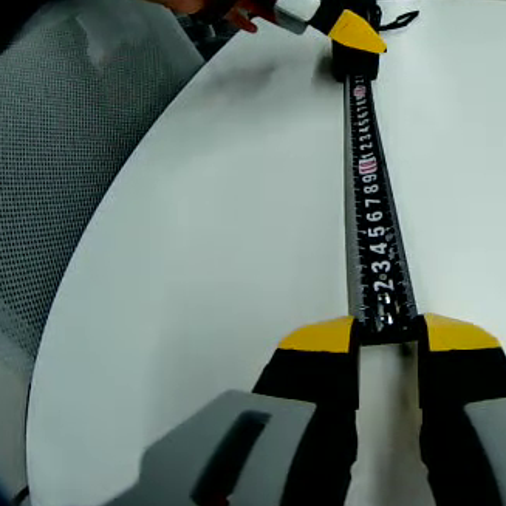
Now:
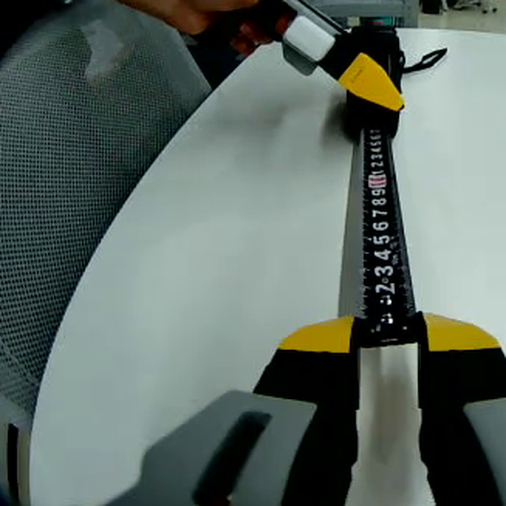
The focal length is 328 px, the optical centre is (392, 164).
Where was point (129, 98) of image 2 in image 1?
[129, 73]
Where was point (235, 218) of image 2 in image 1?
[237, 151]
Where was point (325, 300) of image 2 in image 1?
[323, 200]
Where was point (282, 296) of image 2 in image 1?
[283, 201]
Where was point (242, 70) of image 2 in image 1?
[230, 47]
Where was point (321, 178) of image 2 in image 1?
[312, 113]
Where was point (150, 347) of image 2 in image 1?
[159, 266]
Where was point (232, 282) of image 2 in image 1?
[237, 198]
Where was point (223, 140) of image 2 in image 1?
[220, 98]
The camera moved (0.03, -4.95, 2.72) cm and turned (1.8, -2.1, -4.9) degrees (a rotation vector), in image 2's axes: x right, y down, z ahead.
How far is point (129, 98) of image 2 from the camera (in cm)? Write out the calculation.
Match in image 1: (129, 73)
Lens distortion: too large to triangulate
Depth ≈ 26.2 cm
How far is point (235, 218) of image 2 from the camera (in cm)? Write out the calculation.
Match in image 1: (237, 151)
Lens distortion: too large to triangulate
Depth ≈ 20.5 cm
